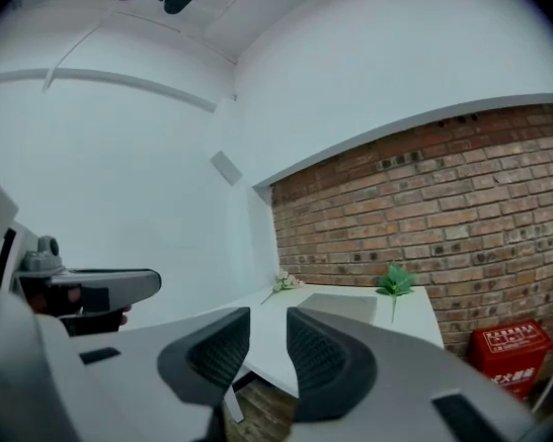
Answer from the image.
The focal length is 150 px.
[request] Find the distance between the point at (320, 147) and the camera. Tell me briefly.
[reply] The point at (320, 147) sits 0.681 m from the camera.
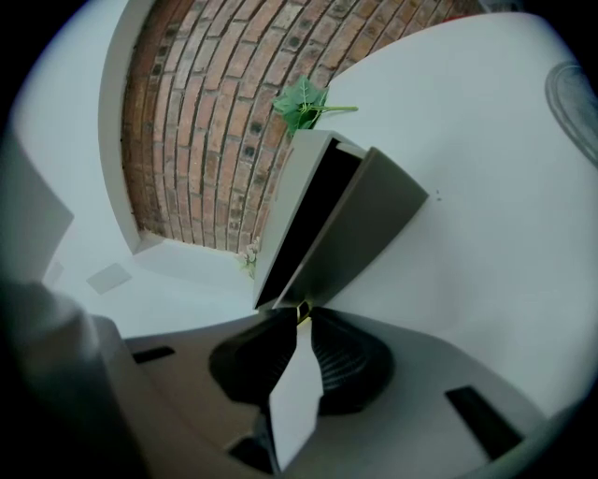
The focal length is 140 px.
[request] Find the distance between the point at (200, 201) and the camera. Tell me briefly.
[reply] The point at (200, 201) sits 0.486 m from the camera.
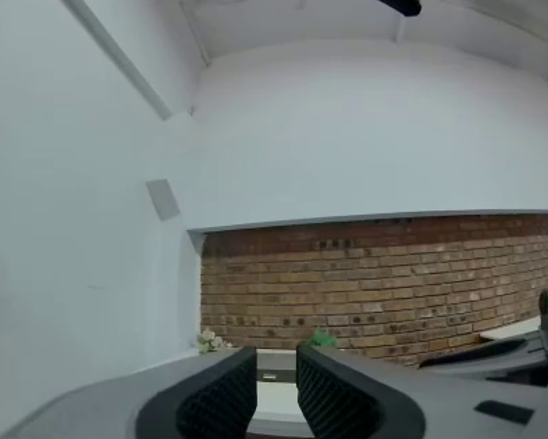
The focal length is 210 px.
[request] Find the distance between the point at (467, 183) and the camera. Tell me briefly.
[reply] The point at (467, 183) sits 0.938 m from the camera.
